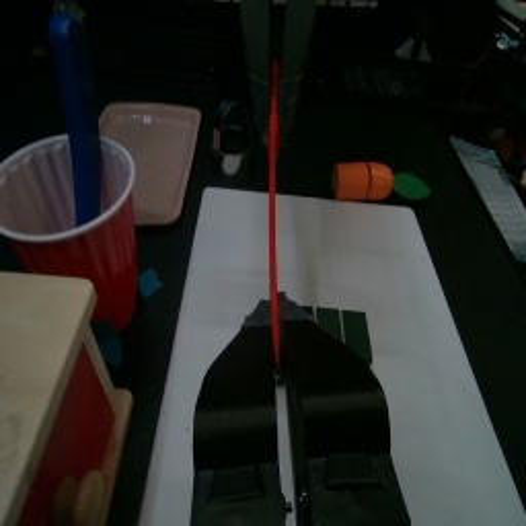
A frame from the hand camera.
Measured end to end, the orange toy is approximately 8.0 centimetres.
